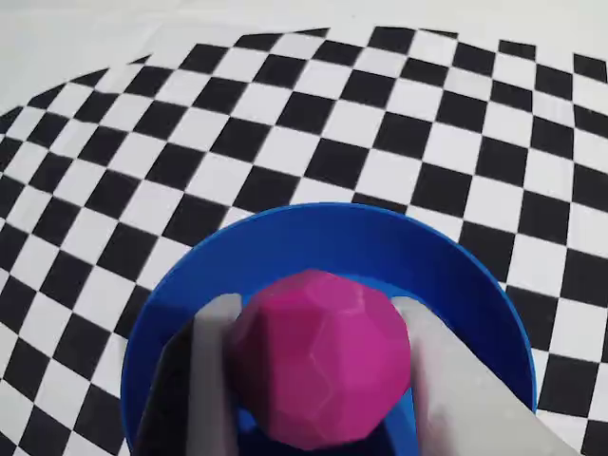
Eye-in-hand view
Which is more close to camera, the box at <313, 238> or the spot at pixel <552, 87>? the box at <313, 238>
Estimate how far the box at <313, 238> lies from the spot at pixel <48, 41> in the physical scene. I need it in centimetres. 22.9 cm
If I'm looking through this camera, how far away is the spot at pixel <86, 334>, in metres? 0.159 m
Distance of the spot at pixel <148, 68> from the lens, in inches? 8.9 in
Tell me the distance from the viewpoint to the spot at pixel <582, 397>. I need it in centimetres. 14.4 cm
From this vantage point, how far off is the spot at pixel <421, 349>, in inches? 3.7 in
